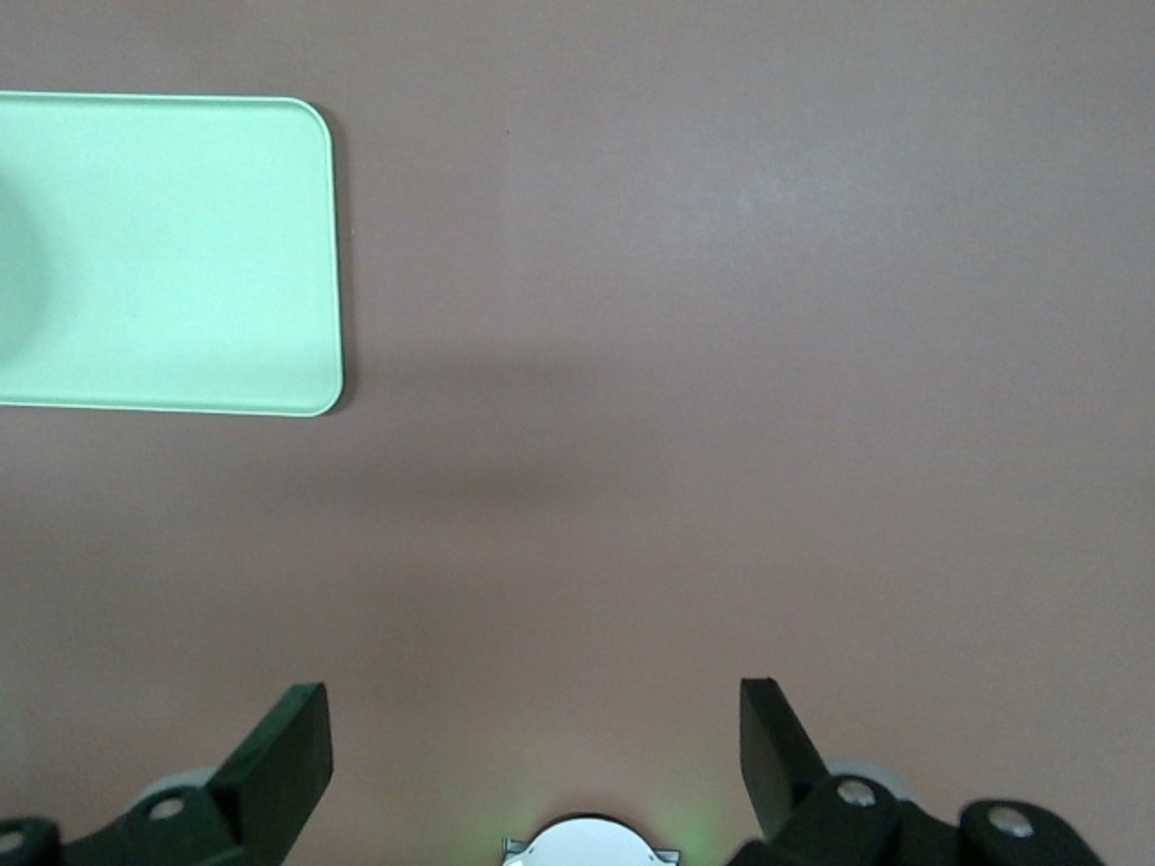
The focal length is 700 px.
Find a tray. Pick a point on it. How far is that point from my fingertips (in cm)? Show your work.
Where the fingertips would meet: at (535, 690), depth ≈ 16.4 cm
Tray: at (170, 224), depth ≈ 59.8 cm
Ahead = object depth - fingertip depth = 59.8 - 16.4 = 43.4 cm
Right of the fingertips ≈ -34.5 cm
Down from the fingertips ≈ -24.3 cm
Straight-line distance = √(ahead² + right² + down²) = √(43.4² + (-34.5)² + (-24.3)²) = 60.5 cm
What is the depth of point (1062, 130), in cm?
54.5
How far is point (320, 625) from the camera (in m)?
0.684
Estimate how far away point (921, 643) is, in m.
0.653
